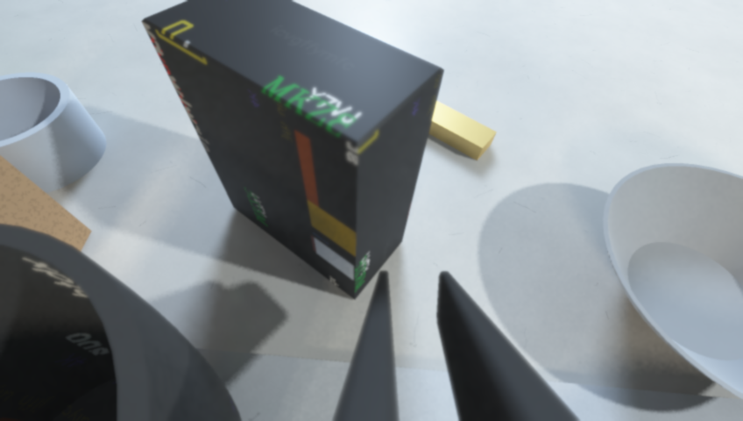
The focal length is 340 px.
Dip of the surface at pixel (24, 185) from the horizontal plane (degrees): 90
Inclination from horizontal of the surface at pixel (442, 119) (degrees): 0
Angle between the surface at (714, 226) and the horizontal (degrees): 46
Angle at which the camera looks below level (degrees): 55
